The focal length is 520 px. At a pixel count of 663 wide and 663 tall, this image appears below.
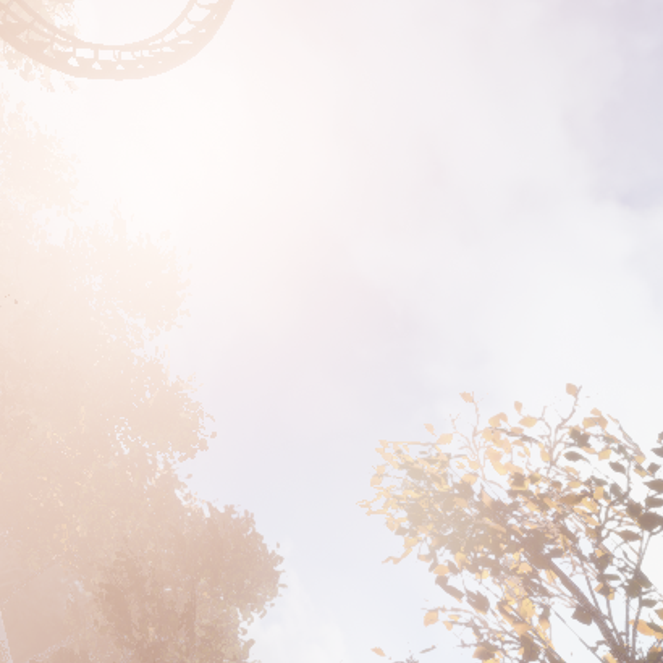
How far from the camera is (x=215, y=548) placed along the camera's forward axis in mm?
53811

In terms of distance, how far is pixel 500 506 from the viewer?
24092 mm

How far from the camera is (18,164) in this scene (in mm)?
53365

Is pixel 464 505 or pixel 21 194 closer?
pixel 464 505

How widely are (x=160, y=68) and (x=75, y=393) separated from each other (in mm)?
42461

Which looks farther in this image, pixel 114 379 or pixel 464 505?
pixel 114 379

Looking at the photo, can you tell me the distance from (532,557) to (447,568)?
22.5ft

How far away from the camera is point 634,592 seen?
1913cm

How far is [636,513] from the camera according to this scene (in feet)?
60.7

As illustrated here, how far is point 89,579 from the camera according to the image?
6871 cm

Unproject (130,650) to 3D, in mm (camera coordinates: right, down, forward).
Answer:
(-20178, 31840, 48636)

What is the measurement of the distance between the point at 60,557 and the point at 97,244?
4797cm

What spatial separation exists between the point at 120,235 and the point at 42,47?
51.4 metres

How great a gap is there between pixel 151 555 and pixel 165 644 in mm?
11897

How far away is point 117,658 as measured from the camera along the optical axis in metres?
66.6

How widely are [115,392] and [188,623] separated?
30.6 m

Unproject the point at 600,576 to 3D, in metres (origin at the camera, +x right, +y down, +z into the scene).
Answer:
(9.78, 9.08, 19.50)

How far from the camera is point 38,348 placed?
52.9 metres

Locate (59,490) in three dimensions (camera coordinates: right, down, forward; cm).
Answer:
(-3650, 2133, 6529)

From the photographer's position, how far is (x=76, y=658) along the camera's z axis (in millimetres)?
50429
